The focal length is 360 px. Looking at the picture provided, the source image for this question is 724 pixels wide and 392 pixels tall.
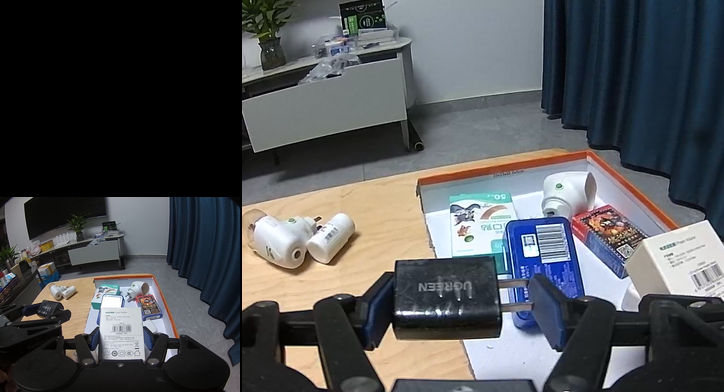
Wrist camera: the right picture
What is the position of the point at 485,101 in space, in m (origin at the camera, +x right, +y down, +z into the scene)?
(0.014, -0.488, 1.792)

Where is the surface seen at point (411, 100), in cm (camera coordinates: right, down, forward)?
(-28.3, -37.8, 135.9)

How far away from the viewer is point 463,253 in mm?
321

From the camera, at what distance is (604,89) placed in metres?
1.29

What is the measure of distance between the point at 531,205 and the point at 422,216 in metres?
0.13

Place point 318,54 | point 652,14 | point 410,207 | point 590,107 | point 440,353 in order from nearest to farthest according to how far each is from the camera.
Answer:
point 440,353
point 410,207
point 652,14
point 318,54
point 590,107

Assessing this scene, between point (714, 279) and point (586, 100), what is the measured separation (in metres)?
1.45

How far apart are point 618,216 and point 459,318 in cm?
29.8

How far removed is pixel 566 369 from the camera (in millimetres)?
68

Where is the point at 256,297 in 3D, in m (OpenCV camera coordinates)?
(-0.239, 0.107, 0.308)

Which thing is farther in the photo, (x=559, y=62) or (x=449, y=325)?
(x=559, y=62)

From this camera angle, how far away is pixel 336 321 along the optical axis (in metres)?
0.09

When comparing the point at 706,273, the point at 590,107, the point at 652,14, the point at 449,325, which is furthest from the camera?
the point at 590,107

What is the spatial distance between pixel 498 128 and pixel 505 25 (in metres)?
0.52

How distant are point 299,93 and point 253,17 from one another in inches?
17.05

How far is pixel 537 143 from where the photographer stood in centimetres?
148.1

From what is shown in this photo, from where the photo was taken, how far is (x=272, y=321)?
0.08m

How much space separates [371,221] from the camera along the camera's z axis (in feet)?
1.38

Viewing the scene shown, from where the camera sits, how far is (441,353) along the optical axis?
0.27 metres

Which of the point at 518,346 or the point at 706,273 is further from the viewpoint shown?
the point at 518,346

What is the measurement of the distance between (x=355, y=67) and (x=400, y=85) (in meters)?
0.17

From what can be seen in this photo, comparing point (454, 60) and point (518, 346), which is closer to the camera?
point (518, 346)

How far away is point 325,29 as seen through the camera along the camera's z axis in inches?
53.29
